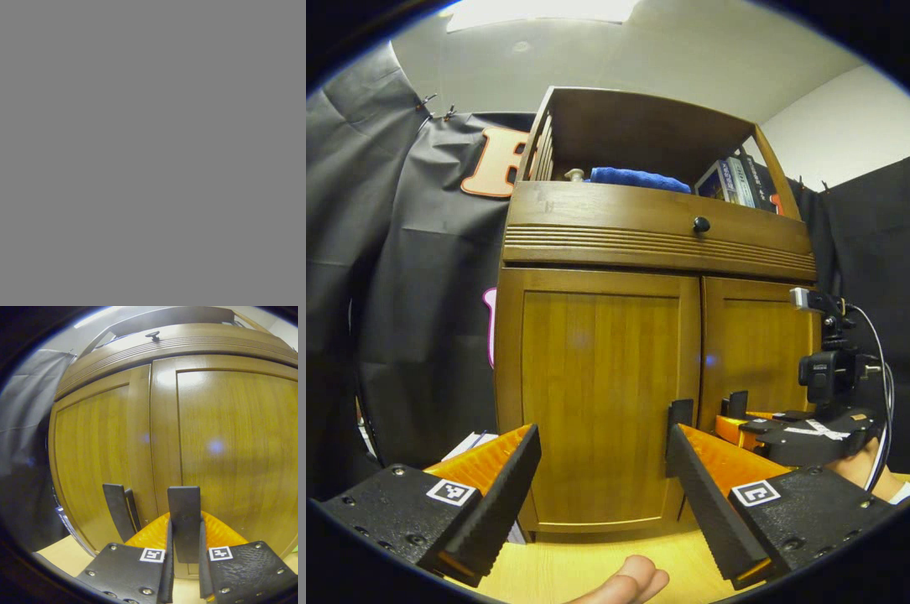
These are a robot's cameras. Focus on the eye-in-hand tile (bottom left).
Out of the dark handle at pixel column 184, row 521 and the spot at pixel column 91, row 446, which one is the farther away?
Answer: The spot at pixel column 91, row 446
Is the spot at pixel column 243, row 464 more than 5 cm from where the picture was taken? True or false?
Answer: True
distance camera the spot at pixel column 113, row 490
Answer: Around 13.1 cm
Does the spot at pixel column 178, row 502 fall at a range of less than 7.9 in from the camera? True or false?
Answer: True
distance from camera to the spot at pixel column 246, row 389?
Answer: Around 10.3 cm
